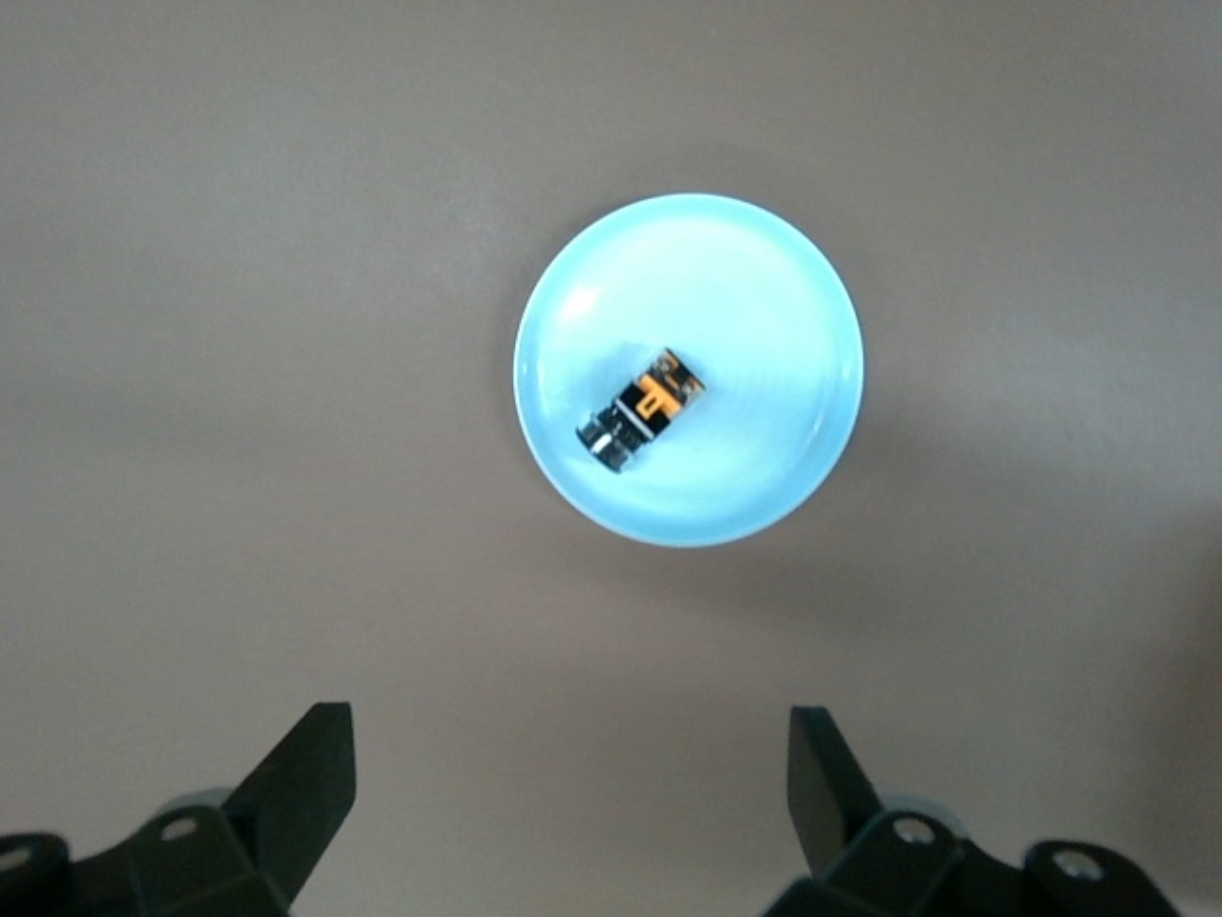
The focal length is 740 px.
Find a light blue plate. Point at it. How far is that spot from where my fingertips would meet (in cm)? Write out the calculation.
Where the fingertips would meet: pixel (570, 746), depth ≈ 16.4 cm
Light blue plate: pixel (697, 276), depth ≈ 39.8 cm
Forward = object depth - fingertip depth = 39.8 - 16.4 = 23.4 cm
Right of the fingertips ≈ 5.4 cm
Down from the fingertips ≈ -16.5 cm
Total distance = sqrt(forward^2 + right^2 + down^2) = sqrt(23.4^2 + 5.4^2 + (-16.5)^2) = 29.1 cm
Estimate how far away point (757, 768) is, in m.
0.46
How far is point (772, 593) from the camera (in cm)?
43.6
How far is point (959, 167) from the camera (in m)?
0.39
